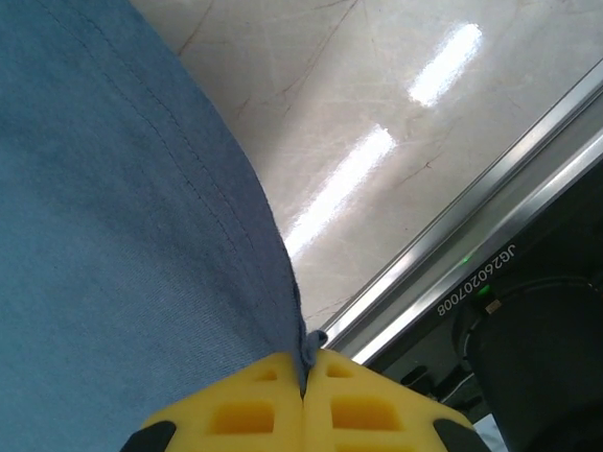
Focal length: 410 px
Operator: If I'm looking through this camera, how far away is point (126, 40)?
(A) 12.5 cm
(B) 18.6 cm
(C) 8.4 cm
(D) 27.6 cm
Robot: A
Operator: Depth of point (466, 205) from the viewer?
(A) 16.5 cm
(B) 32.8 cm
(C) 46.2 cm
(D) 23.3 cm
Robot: A
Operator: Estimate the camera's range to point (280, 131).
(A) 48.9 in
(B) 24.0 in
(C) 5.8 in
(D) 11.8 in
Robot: C
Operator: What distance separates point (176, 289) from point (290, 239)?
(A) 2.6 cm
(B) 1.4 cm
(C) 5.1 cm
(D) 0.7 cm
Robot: C
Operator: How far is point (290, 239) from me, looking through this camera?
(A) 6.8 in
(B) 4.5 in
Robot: A
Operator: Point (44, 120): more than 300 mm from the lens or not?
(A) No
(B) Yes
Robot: A
